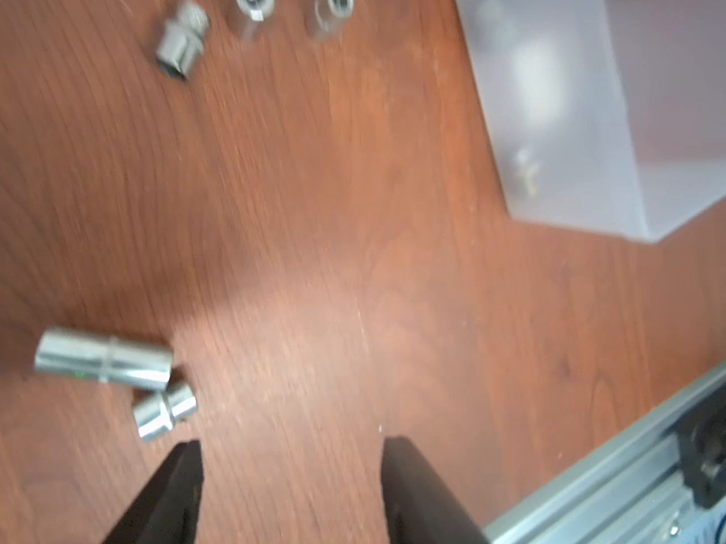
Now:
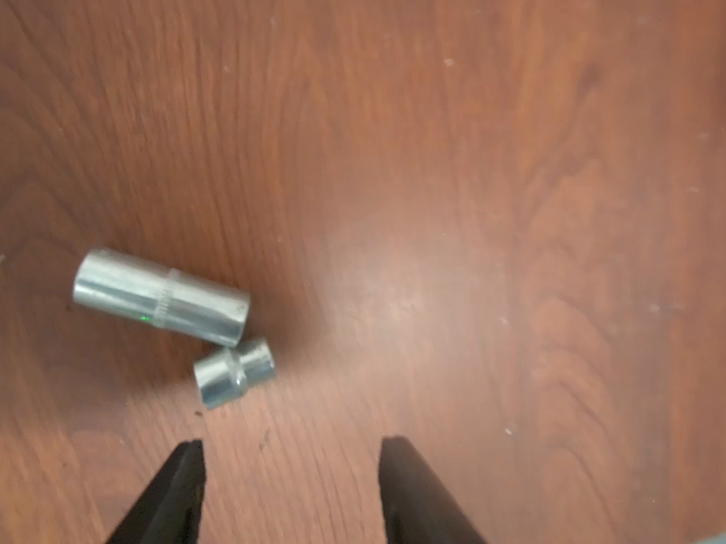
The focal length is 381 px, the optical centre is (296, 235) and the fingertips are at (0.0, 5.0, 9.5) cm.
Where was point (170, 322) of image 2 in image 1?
[112, 377]
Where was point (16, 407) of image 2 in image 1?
out of view
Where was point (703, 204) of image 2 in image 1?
[480, 251]
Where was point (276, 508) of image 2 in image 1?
[206, 524]
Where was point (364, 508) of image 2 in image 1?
[278, 512]
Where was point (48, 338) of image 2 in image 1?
[6, 406]
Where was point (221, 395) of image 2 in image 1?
[155, 432]
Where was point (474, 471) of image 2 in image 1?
[359, 465]
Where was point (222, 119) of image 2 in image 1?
[146, 223]
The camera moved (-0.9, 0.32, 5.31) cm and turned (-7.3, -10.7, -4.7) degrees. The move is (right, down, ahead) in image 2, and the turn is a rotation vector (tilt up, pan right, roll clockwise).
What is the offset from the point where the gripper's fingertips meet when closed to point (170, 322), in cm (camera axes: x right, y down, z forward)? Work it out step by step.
Match in image 1: (112, 377)
Lens distortion: small
With the camera's turn undone = (112, 377) rotated by (7.3, 10.7, 4.7) degrees = (190, 305)
Disparity in x = 190 − 170 = 20 px
Pixels from centre = 190 − 296 = -106 px
Depth = (focal length × move right − pixels from centre × move ahead) ÷ disparity = (381 × (-0.9) − (-106) × 5.31) ÷ 20 = (-342.9 − (-562.86)) ÷ 20 = 219.96 ÷ 20 = 11.0 cm
Right of the camera = (x − centre x) × depth ÷ focal length = (170 − 296) × 11.0 ÷ 381 = -3.6 cm
Down from the camera = (y − centre y) × depth ÷ focal length = (322 − 235) × 11.0 ÷ 381 = 2.5 cm
Offset = (right, down, depth) − fingertips = (-3.6, 2.5, 11.0) − (0.0, 5.0, 9.5) = (-3.6, -2.5, 1.5) cm
If I closed now, would that point be between the fingertips? no
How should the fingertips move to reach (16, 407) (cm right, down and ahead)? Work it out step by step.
Match in image 1: out of view, so can't triangulate
Depth ≈ 12.3 cm
Right of the camera ≈ -9.1 cm
Down from the camera ≈ 5.2 cm
Offset = (right, down, depth) − fingertips = (-9.1, 5.2, 12.3) − (0.0, 5.0, 9.5) = (-9.1, 0.2, 2.8) cm
If I closed now, would that point be between the fingertips? no
